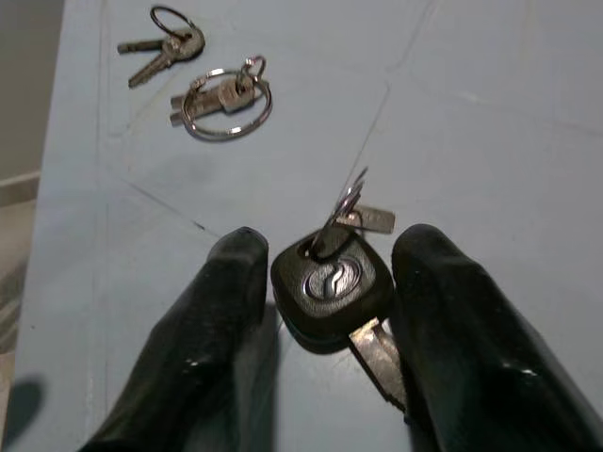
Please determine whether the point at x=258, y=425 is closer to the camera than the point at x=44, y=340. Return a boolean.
true
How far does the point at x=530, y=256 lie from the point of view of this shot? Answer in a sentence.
The distance from the camera to the point at x=530, y=256 is 0.123 m.
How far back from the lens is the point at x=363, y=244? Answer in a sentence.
In camera coordinates, the point at x=363, y=244 has a depth of 0.120 m.
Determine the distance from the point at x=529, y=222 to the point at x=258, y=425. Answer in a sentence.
The distance separating the point at x=529, y=222 and the point at x=258, y=425 is roughly 0.109 m.
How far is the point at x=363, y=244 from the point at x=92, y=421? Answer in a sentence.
The Euclidean distance from the point at x=363, y=244 to the point at x=92, y=421 measures 0.097 m.
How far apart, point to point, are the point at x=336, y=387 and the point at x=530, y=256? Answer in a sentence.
The point at x=336, y=387 and the point at x=530, y=256 sit about 0.075 m from each other.
